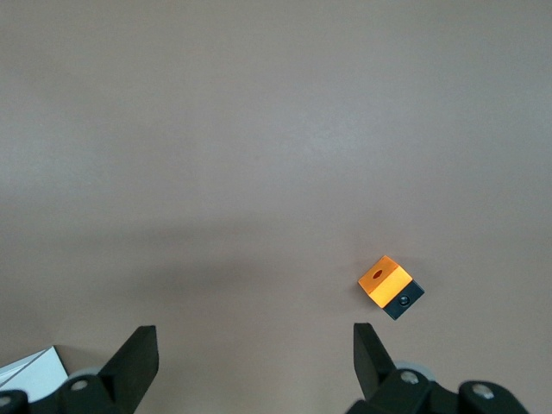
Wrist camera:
left shift needed to align gripper with the orange block? True or false? Answer: false
